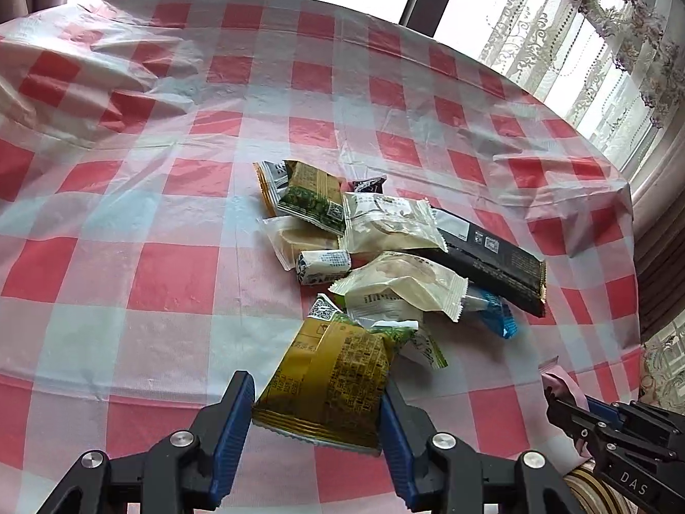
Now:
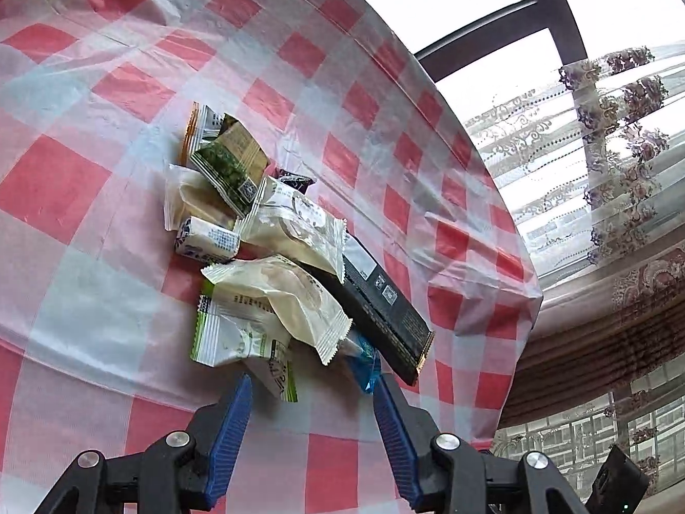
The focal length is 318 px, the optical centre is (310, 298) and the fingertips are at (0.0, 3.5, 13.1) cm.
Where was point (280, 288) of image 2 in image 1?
[397, 276]
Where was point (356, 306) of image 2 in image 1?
[467, 266]
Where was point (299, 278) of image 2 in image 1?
[409, 262]
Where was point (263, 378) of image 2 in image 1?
[412, 356]
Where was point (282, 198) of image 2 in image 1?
[366, 205]
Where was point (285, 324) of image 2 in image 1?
[412, 303]
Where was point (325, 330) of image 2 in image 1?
[447, 295]
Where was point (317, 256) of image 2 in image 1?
[417, 239]
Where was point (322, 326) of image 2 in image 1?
[443, 293]
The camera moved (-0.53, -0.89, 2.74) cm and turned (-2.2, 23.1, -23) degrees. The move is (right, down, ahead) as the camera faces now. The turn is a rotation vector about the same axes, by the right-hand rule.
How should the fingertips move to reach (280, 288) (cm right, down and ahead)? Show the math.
Match in image 1: (397, 276)
Lens distortion: too large to triangulate
Estimated depth ≈ 17.0 cm
Right of the camera = (x - centre x) * depth / focal length = (280 - 310) * 17.0 / 318 = -1.6 cm
Down from the camera = (y - centre y) * depth / focal length = (288 - 298) * 17.0 / 318 = -0.5 cm
From the fingertips = (right, down, depth) - fingertips = (-1.6, -0.5, 17.0) - (0.0, 3.5, 13.1) = (-1.6, -4.0, 3.9) cm
Between the fingers? no
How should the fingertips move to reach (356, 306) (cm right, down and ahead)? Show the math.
Match in image 1: (467, 266)
Lens distortion: too large to triangulate
Estimated depth ≈ 22.6 cm
Right of the camera = (x - centre x) * depth / focal length = (356 - 310) * 22.6 / 318 = 3.3 cm
Down from the camera = (y - centre y) * depth / focal length = (306 - 298) * 22.6 / 318 = 0.6 cm
From the fingertips = (right, down, depth) - fingertips = (3.3, 0.6, 22.6) - (0.0, 3.5, 13.1) = (3.3, -2.9, 9.5) cm
Between the fingers? no
